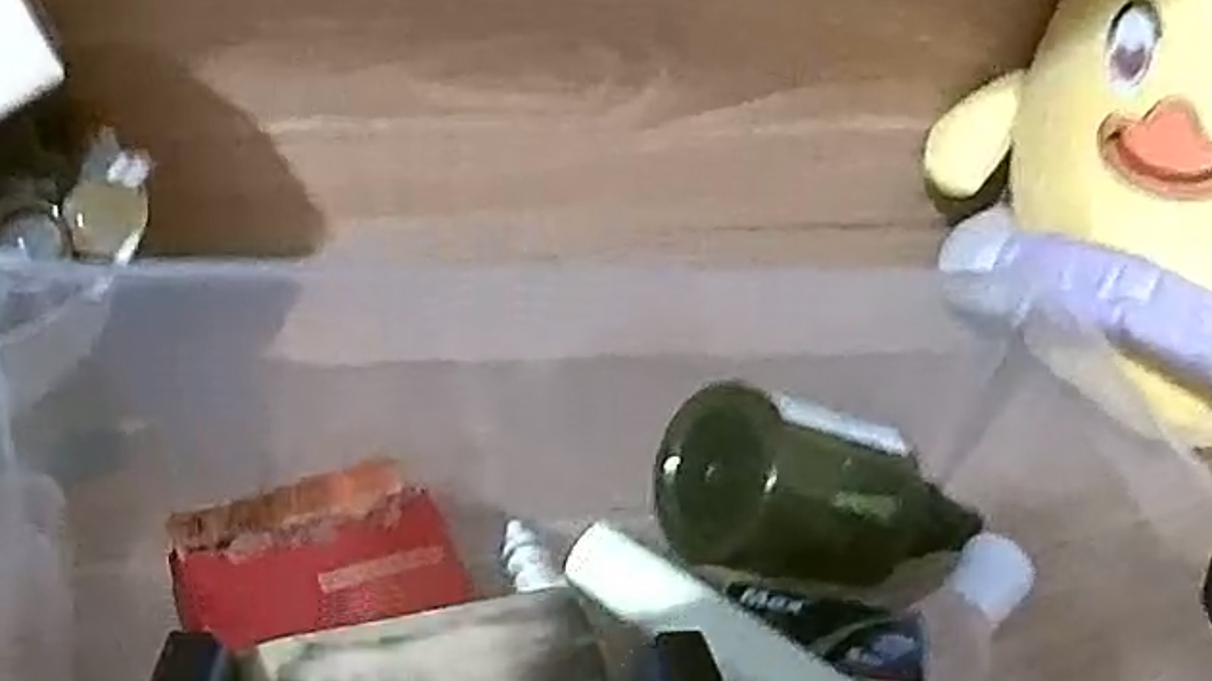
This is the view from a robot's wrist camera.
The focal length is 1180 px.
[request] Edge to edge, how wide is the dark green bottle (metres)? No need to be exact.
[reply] ~0.04 meters
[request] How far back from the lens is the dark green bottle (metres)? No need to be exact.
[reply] ~0.24 meters
